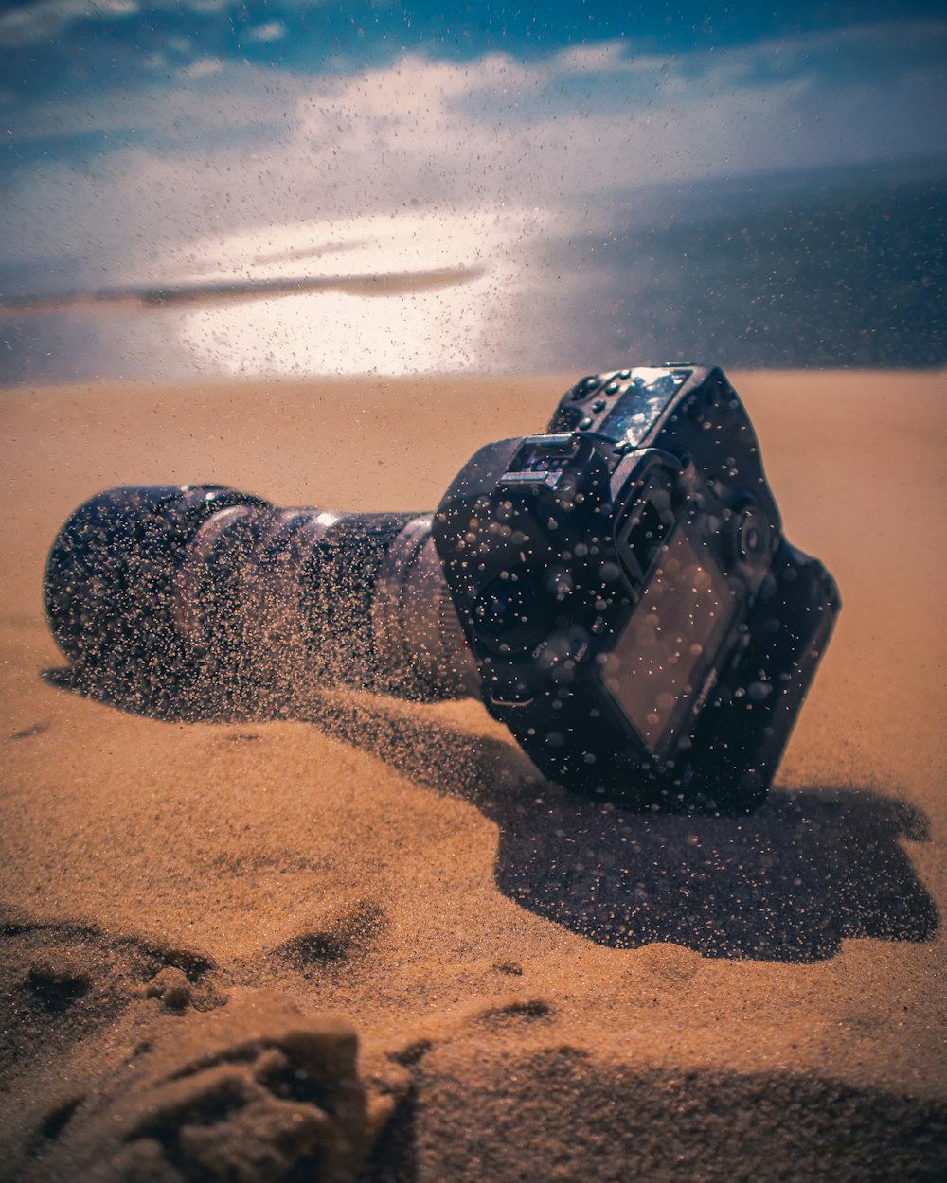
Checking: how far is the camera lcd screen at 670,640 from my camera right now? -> 34.4 centimeters.
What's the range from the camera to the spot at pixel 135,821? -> 36.7 centimeters.
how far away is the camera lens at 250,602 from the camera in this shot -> 42.6 centimeters.
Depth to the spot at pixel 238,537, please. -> 43.6 centimeters.
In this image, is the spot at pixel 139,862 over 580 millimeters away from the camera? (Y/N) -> N.
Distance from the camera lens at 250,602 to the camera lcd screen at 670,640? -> 17.7 centimeters.
